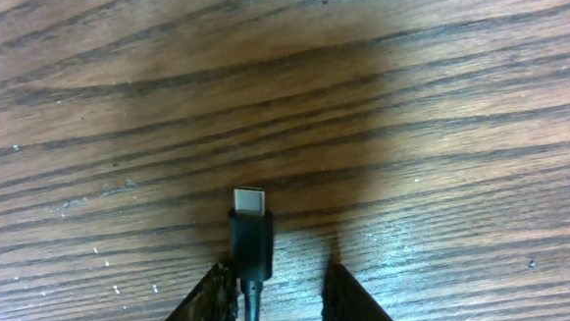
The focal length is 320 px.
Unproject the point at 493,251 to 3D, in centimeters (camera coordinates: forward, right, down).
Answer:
(9.5, 6.3, 2.8)

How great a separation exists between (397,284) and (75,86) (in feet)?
0.355

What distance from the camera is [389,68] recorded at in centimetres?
7.8

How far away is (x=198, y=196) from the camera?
0.091 meters

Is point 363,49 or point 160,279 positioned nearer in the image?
point 363,49

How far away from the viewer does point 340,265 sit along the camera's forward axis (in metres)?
0.090

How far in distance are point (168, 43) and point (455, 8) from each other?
0.224 feet

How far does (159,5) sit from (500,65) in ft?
0.273

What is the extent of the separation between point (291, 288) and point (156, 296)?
45 mm

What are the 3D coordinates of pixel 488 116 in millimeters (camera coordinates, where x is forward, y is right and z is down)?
(81, 52, -11)

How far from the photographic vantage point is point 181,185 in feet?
0.296

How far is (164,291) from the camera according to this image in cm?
10.4

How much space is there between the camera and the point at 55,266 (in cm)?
10.1

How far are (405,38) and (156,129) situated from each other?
0.067m

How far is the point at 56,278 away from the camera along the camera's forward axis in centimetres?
10.3

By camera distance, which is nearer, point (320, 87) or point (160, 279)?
point (320, 87)

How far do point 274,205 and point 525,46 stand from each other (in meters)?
0.074

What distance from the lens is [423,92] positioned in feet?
0.261

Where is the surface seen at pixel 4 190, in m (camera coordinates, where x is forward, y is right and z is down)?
(0.093, -0.082, 0.009)

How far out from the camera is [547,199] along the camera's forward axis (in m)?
0.088

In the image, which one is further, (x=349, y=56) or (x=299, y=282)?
(x=299, y=282)
